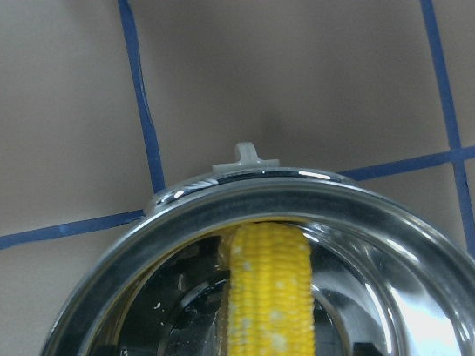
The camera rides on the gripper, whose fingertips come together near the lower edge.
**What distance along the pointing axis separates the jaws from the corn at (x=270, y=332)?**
7.3 centimeters.

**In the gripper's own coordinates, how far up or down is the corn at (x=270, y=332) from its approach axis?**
2.2 centimeters down.

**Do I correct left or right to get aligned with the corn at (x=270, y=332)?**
Right.

